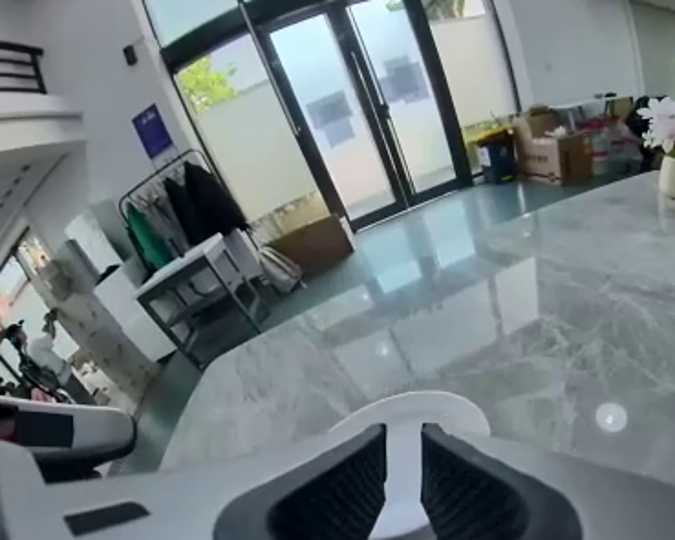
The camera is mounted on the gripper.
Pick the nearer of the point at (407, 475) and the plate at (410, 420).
the point at (407, 475)

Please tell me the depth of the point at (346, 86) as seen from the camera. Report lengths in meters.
2.602 meters

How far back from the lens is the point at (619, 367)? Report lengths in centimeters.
15.3 centimeters

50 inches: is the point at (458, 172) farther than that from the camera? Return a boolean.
true

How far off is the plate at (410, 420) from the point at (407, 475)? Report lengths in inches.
2.1 inches

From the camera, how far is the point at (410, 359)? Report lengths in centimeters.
29.9 centimeters

